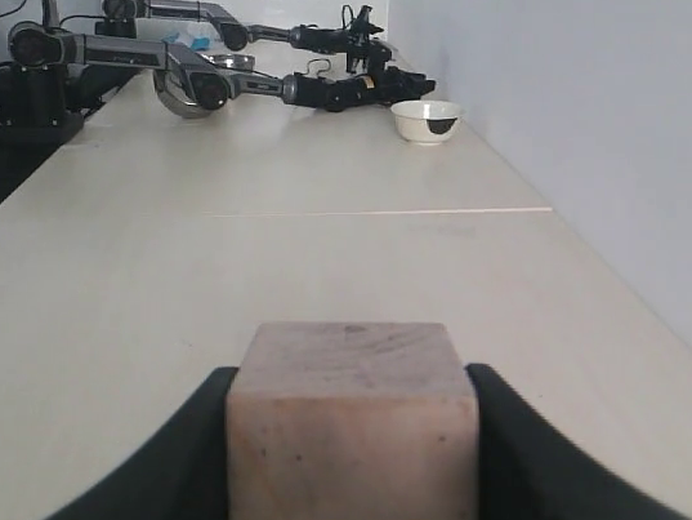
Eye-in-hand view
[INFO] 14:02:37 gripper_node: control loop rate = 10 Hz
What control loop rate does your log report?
The log reports a control loop rate of 10 Hz.

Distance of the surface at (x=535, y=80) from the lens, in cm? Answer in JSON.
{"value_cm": 84.6}

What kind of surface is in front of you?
A pale, smooth tabletop

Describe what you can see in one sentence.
A pale pinkish-brown block is held between dark gripper fingers above a long pale table, with black robot arms and a white bowl with a dark patch at the far end.

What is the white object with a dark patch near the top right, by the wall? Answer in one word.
Bowl

